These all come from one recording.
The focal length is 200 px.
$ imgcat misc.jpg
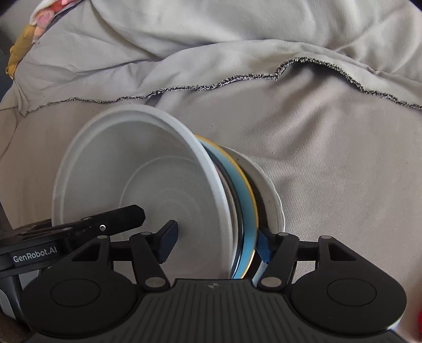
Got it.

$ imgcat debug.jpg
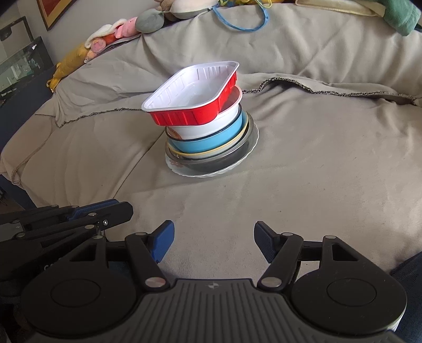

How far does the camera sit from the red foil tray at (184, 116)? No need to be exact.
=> 24 cm
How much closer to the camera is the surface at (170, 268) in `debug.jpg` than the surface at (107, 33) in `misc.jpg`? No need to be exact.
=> 9 cm
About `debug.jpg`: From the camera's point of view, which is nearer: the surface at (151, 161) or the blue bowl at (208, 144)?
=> the blue bowl at (208, 144)
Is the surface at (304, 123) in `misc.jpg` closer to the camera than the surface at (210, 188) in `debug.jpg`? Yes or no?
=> yes
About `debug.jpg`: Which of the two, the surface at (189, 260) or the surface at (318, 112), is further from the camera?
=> the surface at (318, 112)
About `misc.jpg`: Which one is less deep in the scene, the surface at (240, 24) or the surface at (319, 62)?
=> the surface at (319, 62)
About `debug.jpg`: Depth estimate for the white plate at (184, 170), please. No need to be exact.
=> 33 cm
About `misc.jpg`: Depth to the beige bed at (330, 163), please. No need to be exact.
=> 21 cm
